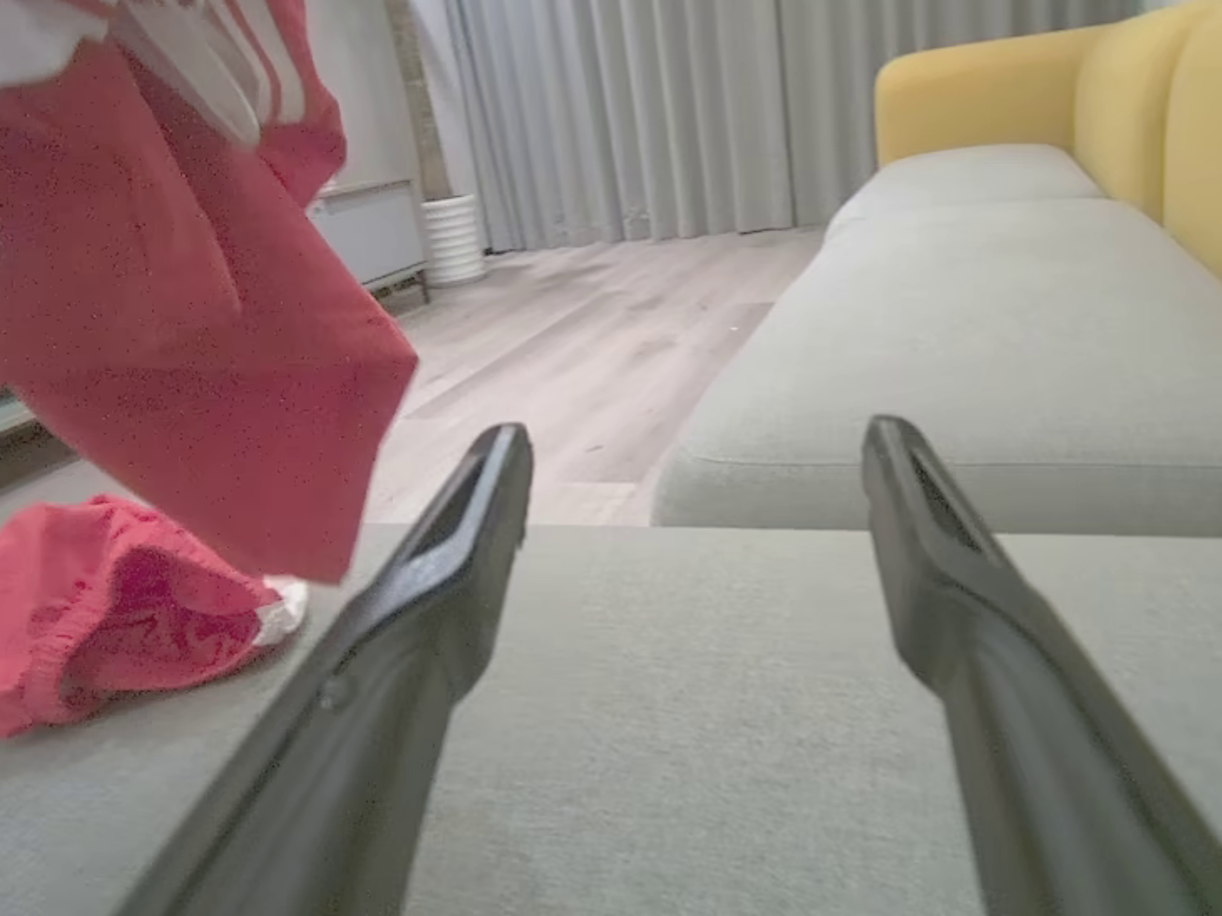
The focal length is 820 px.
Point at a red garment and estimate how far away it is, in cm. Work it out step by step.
Pixel: (96, 609)
Endpoints: (59, 505), (117, 692)
Size in the image = √((117 − 59)² + (692 − 505)²) = 196 px
Real size ≈ 9.4 cm
Distance = focal length × real size / size in the image = 820 × 9.4 / 196 = 39.3 cm
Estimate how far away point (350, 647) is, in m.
0.075
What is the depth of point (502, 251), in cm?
429.7
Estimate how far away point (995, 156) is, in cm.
237.3
